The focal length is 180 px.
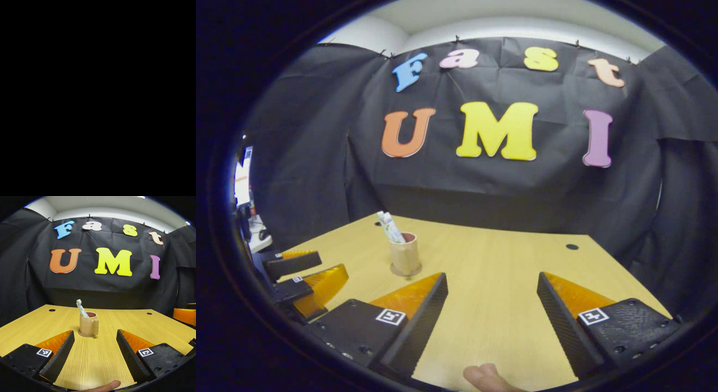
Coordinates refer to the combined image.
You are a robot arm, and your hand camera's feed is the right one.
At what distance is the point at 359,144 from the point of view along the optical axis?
80.5 centimetres

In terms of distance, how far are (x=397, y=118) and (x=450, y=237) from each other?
0.728m

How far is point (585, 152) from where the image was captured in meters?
0.543

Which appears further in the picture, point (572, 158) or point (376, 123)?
point (376, 123)

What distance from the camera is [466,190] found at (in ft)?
2.394

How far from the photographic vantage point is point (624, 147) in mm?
466

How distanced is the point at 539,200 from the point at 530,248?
225mm

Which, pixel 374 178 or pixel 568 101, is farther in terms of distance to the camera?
pixel 374 178

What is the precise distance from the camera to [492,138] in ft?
2.255

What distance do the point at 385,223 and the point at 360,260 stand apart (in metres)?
0.205

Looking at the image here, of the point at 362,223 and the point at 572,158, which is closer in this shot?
the point at 572,158

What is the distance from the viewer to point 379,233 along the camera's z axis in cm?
66.5

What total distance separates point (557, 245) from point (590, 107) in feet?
2.306

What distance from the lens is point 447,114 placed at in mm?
741

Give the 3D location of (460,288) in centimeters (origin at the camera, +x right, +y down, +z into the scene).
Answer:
(-0.2, 24.3, 35.9)

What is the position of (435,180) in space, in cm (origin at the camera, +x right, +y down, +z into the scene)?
(-9.4, -7.7, 76.6)

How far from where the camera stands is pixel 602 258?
40.8 centimetres
